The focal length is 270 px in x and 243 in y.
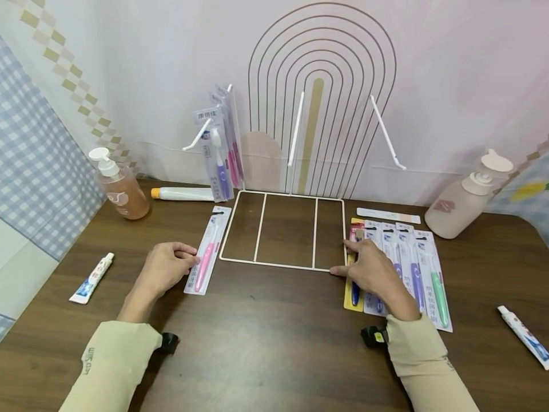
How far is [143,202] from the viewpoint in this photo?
0.590m

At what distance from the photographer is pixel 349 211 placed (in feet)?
2.123

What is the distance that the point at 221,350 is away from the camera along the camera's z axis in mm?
439

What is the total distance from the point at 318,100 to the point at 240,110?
0.486ft

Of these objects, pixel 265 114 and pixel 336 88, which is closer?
pixel 336 88

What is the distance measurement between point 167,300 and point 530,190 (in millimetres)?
781

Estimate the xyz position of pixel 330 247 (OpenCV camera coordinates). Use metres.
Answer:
(0.118, 0.097, 0.575)

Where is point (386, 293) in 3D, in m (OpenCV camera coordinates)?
(0.170, 0.147, 0.415)

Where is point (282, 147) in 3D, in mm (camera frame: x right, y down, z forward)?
(16, -138, 577)

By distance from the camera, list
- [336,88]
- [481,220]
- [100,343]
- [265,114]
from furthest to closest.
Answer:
[481,220] → [265,114] → [336,88] → [100,343]

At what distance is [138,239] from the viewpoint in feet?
1.904

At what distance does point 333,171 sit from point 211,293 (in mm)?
380

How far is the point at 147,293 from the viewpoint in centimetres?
40.9

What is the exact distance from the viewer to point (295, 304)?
49.5 cm

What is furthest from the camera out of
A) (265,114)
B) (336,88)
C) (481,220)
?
(481,220)

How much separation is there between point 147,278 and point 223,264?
0.153 meters

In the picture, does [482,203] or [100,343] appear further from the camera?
[482,203]

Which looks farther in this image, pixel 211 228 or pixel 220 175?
pixel 211 228

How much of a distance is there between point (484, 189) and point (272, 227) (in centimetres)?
41.1

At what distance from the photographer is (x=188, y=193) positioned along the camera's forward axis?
2.119 feet

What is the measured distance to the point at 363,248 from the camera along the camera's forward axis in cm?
49.1

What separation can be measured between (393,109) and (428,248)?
0.322m

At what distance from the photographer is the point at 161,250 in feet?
1.535
